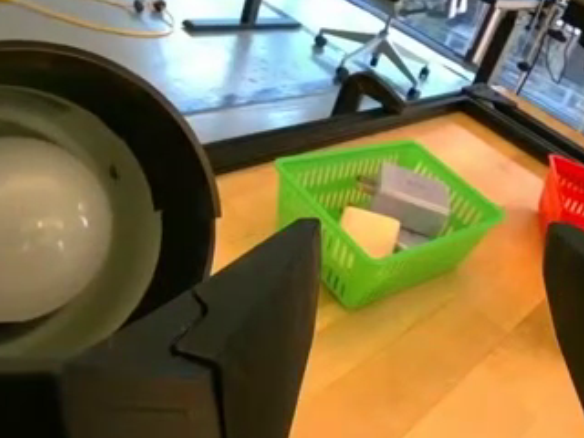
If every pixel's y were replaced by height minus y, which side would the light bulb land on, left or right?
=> left
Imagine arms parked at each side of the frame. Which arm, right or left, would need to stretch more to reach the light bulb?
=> right
